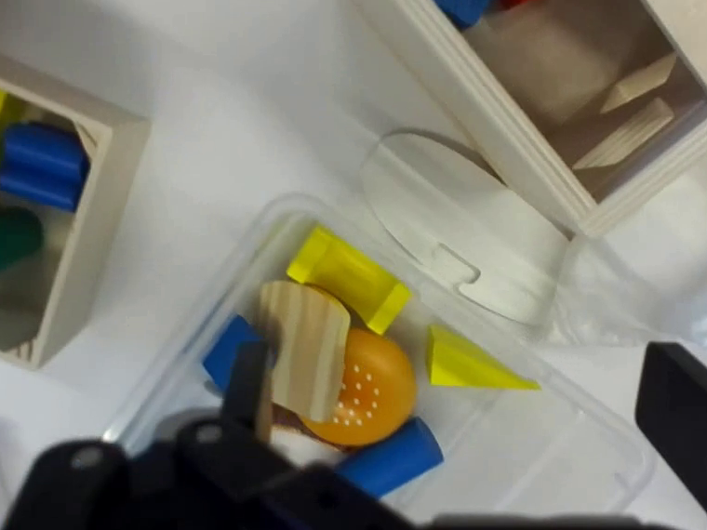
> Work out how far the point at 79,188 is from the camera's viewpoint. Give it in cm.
34.0
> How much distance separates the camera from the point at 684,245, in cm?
33.6
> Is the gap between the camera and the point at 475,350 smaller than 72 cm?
yes
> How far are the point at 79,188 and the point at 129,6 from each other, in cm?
9.7
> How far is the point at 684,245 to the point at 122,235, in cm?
29.1
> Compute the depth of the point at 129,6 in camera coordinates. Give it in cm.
34.9
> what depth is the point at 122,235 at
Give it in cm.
37.8
